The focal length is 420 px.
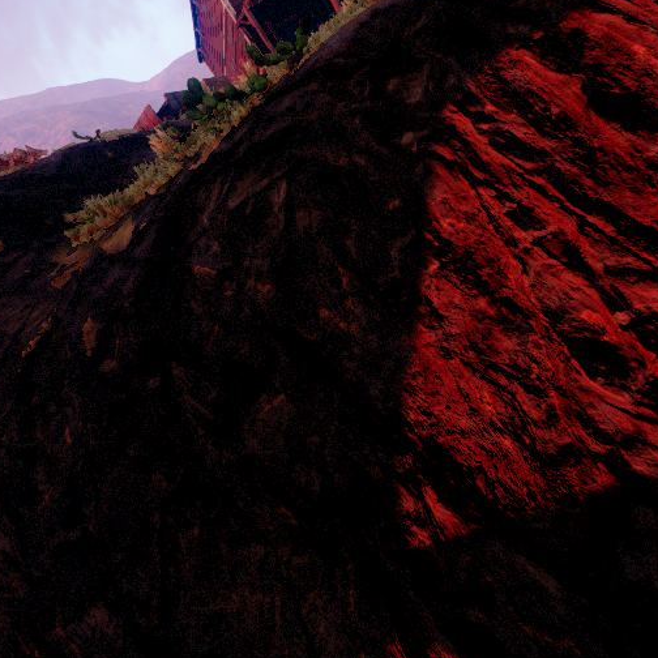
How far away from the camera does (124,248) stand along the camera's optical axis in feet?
13.4

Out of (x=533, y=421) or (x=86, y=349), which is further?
(x=86, y=349)

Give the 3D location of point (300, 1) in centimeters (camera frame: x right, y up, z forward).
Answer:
(-112, 1322, 1658)

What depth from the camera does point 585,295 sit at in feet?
6.31

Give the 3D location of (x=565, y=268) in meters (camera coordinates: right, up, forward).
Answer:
(1.14, 0.29, 1.97)

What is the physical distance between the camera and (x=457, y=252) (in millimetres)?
2164

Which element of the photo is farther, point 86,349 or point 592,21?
point 86,349

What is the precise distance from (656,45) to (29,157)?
11.9 metres

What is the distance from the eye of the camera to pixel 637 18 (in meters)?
1.97

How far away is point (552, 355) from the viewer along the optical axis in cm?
195

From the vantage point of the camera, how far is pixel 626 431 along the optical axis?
5.88 ft

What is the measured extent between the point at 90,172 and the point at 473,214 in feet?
29.8

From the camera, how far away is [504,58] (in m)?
2.19

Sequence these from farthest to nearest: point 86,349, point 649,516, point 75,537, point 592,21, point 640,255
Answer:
point 86,349, point 75,537, point 592,21, point 640,255, point 649,516

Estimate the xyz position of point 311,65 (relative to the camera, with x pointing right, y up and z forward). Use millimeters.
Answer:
(-129, 1979, 3093)

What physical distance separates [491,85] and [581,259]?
1.06m

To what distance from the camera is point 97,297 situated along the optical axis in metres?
3.78

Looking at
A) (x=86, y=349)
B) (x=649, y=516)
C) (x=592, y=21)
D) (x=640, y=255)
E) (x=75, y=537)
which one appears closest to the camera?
(x=649, y=516)

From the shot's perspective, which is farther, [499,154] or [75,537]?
[75,537]

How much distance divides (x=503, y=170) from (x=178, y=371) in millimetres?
2334

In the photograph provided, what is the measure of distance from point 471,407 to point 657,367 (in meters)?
0.80

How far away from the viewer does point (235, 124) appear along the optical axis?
3.63 metres

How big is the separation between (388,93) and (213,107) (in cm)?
236
